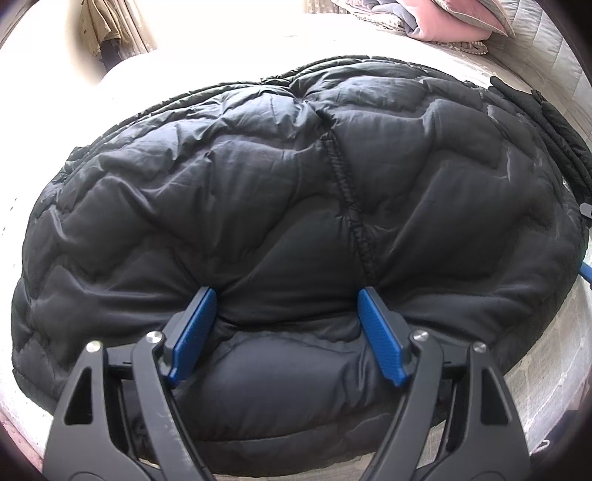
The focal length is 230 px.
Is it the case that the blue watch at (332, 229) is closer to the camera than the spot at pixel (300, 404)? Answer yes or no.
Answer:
Blue watch not found.
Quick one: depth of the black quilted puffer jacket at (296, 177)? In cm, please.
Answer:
Approx. 10.9 cm.
